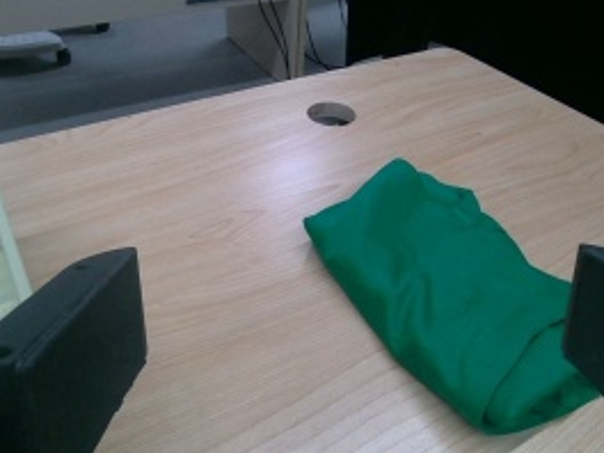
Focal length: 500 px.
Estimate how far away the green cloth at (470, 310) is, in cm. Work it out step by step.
Physical size ≈ 18.4 cm
Opposite edges: (349, 197), (575, 408)
Size in the image = √((575 − 349)² + (408 − 197)²) = 309 px
Distance from the camera = focal length × physical size ÷ size in the image = 500 × 18.4 ÷ 309 = 29.8 cm
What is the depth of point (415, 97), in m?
0.54
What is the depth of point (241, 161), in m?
0.43
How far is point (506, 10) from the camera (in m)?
1.34
